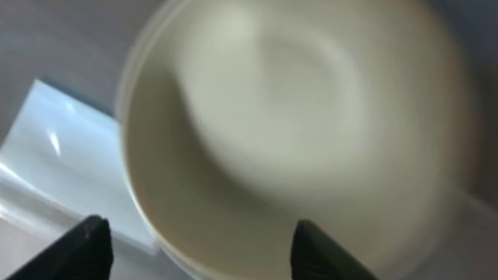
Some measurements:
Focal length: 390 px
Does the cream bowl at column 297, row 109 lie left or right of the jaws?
Going by the photo, right.
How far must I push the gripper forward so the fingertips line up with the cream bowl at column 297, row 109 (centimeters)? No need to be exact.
About 14 centimetres along the axis.
